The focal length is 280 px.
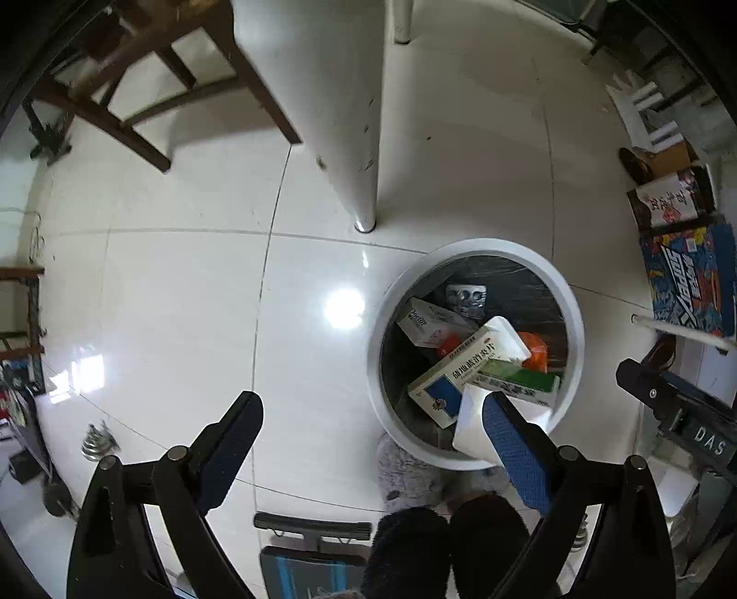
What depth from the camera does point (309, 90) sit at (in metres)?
0.11

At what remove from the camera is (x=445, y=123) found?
511mm

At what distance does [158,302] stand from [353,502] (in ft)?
2.25

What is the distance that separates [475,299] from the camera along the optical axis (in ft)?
1.22

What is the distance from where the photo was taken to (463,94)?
503 mm

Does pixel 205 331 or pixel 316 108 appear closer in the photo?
pixel 316 108

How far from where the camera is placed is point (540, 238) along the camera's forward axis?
517 mm

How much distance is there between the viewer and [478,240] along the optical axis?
26.0cm

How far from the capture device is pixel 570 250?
1.691ft

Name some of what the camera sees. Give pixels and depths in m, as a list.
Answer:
- table leg [363,175]: 0.245 m
- white trash bin [571,303]: 0.256 m

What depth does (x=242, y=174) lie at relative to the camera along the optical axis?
0.53 metres

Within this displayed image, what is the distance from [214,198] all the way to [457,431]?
652 mm

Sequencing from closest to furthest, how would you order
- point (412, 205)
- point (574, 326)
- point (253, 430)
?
point (253, 430) → point (574, 326) → point (412, 205)

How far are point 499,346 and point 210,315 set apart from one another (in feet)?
1.85

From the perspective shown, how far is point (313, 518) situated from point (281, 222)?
0.71 metres

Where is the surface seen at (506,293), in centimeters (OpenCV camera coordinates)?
(18.1, -2.6, 34.6)

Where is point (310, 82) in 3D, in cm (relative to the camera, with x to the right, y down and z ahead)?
(-2.9, -11.3, 10.1)

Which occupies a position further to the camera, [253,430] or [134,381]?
[134,381]
